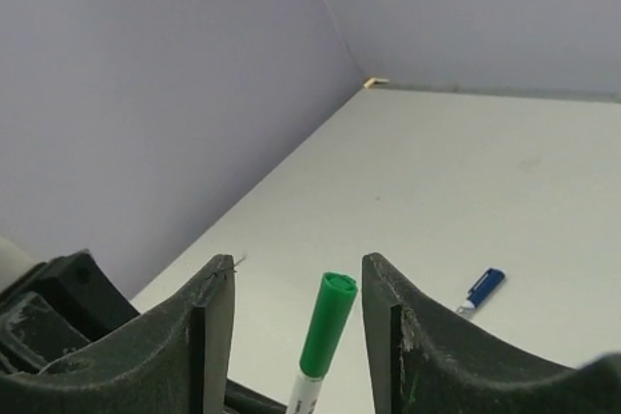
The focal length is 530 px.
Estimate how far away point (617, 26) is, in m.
0.550
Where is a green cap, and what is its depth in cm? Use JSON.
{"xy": [338, 289], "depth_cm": 16.4}
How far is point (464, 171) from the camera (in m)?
0.605
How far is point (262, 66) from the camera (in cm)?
81.2
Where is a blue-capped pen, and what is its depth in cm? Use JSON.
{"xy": [493, 278], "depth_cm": 46.0}
